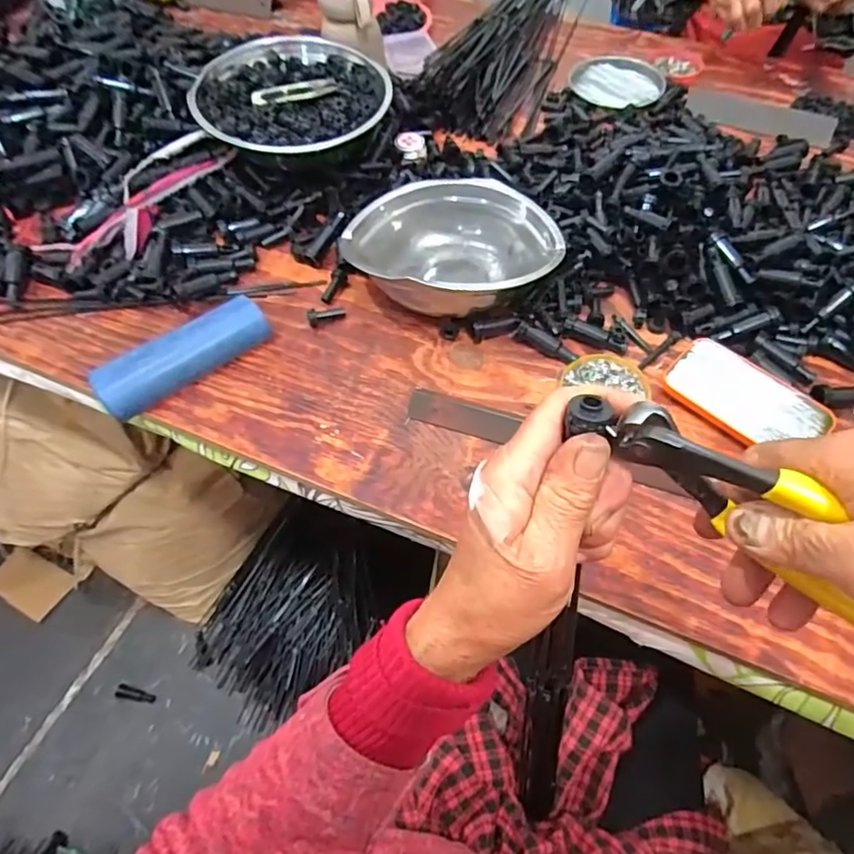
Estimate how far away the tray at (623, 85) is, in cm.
84.3
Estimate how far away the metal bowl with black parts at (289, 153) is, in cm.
69.4
